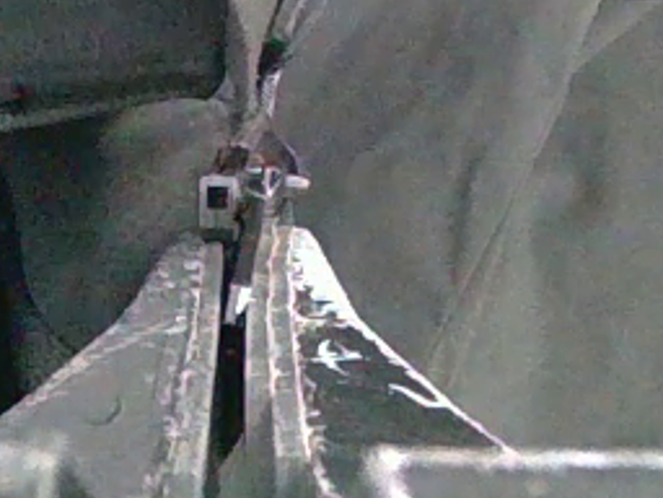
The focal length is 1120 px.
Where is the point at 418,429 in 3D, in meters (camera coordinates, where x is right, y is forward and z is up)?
(0.006, 0.083, -0.013)

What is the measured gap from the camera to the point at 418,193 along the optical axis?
295 millimetres

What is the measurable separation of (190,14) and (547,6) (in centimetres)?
19.7

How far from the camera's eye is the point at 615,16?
1.135 feet

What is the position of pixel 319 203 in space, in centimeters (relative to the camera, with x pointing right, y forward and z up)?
(-0.3, 28.5, 1.2)

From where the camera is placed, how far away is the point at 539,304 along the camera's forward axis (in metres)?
0.318

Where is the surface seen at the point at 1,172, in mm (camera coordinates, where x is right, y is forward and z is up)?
(-64, 211, 15)

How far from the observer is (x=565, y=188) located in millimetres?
344

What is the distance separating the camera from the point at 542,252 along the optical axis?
329mm

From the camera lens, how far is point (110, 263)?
0.199m

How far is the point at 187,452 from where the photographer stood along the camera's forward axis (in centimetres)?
7.7

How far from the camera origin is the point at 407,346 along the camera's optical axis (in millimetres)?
282

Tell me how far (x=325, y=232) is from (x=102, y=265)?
0.092 m

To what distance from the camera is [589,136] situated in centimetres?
35.7
